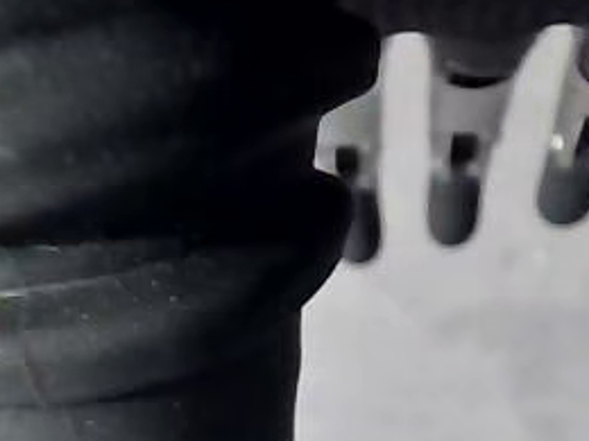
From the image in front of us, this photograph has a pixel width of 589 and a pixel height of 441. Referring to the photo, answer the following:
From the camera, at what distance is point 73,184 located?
53mm

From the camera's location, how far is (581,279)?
0.43 metres

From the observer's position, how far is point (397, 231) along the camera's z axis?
388mm

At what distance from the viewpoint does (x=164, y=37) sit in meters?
0.05

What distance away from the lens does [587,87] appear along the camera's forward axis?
0.15 m

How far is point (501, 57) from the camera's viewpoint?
0.15m

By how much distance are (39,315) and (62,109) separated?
17 mm

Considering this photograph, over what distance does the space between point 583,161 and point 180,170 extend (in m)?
0.16

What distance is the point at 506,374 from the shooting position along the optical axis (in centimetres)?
37.6

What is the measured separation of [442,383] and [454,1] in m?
0.30

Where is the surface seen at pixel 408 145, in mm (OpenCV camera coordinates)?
(69, -44, 417)

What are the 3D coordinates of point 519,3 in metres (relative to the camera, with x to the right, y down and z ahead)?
(0.030, -0.029, 0.092)

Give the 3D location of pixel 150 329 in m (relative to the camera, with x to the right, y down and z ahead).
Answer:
(-0.011, 0.009, 0.058)

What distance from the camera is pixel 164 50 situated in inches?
2.06

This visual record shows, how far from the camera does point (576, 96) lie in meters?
0.16
